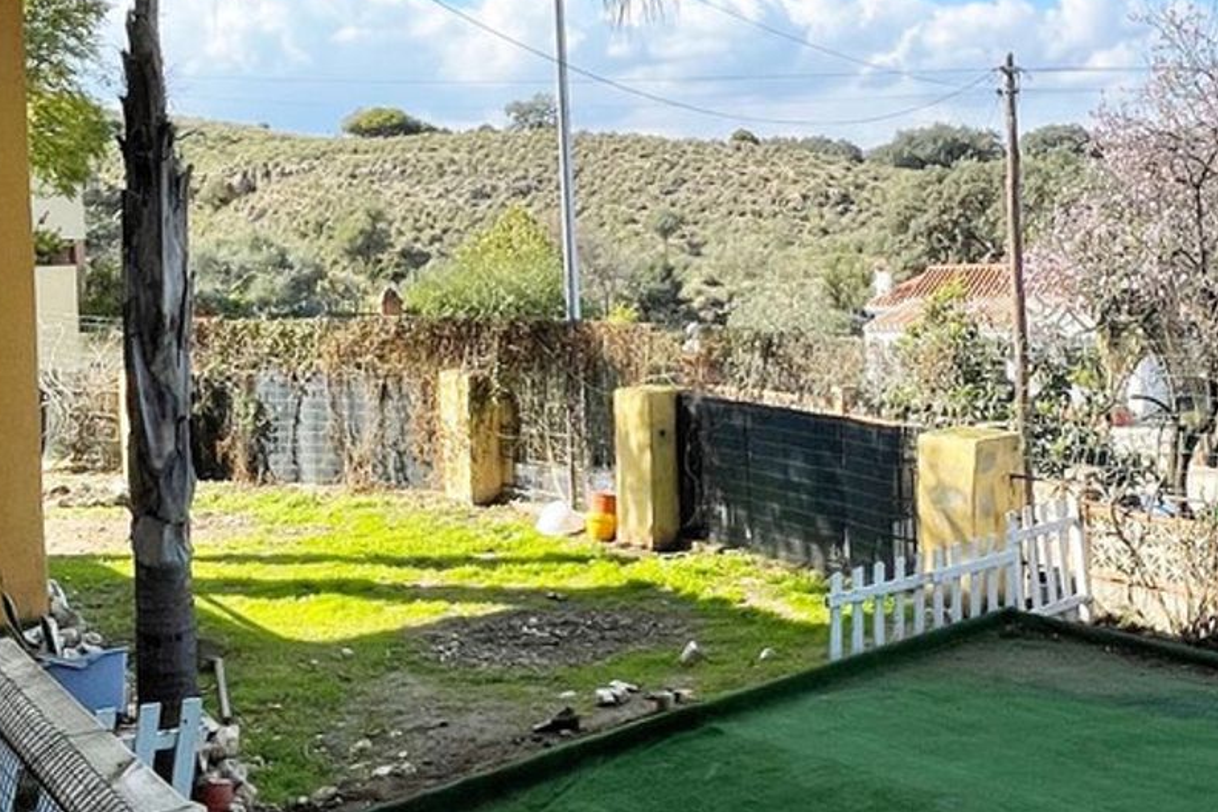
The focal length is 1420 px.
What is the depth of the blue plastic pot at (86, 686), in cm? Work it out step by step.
Edges: (43, 668), (128, 668)
Actual size ~ 32.6 cm
Apparent size = 128 - 43 = 85 px
Depth = focal length * actual size / apparent size = 1420 * 32.6 / 85 = 544.6 cm
